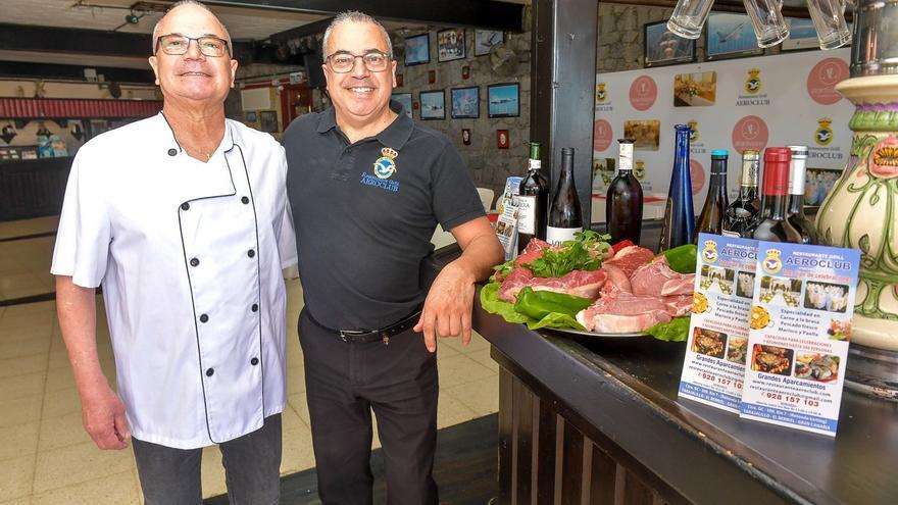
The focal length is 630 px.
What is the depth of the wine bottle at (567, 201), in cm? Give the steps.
Edge pixels: (564, 147), (564, 241)
True size ≈ 30.1 cm
Apparent size = 241 − 147 = 94 px
Distance = focal length × true size ÷ apparent size = 630 × 30.1 ÷ 94 = 201.7 cm
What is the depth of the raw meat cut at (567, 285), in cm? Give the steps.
Edge pixels: (529, 286), (605, 283)
True size ≈ 15.9 cm
Apparent size = √((605 − 529)² + (286 − 283)²) = 76 px
Distance = focal length × true size ÷ apparent size = 630 × 15.9 ÷ 76 = 131.8 cm
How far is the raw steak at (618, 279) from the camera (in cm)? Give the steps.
Edge pixels: (609, 263), (609, 295)
True size ≈ 6.6 cm
Apparent size = 295 − 263 = 32 px
Distance = focal length × true size ÷ apparent size = 630 × 6.6 ÷ 32 = 129.9 cm
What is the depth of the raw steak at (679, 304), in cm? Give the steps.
Edge pixels: (663, 301), (693, 301)
True size ≈ 5.6 cm
Apparent size = 693 − 663 = 30 px
Distance = focal length × true size ÷ apparent size = 630 × 5.6 ÷ 30 = 117.6 cm
